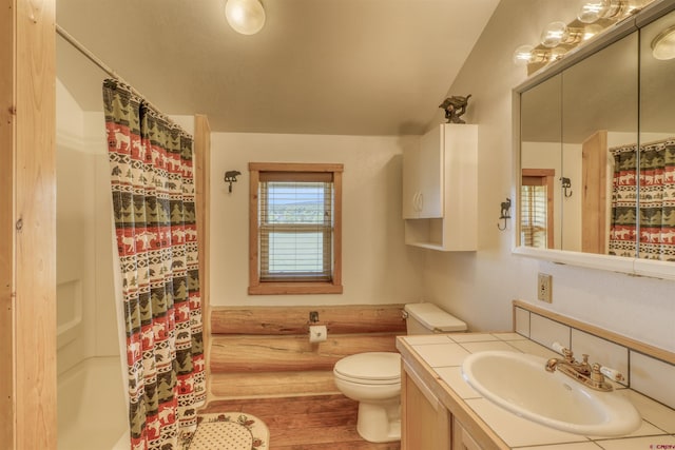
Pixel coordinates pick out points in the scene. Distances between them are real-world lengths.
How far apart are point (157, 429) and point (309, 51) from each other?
2.18 m

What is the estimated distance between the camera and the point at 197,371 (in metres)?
1.92

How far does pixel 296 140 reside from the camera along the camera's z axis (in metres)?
2.53

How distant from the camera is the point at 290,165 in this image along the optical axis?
251 centimetres

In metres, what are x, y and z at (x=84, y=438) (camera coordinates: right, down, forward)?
(-1.49, 1.26, 1.85)

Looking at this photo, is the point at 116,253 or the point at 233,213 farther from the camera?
the point at 233,213

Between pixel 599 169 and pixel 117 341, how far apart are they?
287 centimetres

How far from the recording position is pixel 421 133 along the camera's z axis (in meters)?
2.58

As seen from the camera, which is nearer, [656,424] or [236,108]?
[656,424]

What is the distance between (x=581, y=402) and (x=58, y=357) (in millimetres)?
2663

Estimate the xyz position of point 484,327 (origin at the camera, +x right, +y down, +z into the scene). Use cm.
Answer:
(83, 58, 178)

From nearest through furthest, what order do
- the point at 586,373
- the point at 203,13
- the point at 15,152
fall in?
the point at 15,152 < the point at 586,373 < the point at 203,13

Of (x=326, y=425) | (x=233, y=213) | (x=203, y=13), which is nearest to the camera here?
(x=203, y=13)

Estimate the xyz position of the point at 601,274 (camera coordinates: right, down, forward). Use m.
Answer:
(0.93, 0.17, 1.10)

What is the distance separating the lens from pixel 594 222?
3.43 feet

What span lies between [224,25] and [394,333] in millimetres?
2435

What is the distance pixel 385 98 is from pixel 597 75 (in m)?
1.36

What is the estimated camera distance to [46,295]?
0.78m

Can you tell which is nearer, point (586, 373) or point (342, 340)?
point (586, 373)

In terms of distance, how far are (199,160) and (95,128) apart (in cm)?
77

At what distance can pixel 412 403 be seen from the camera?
1.27 m

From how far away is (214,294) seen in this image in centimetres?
246

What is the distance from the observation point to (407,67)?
2043 mm
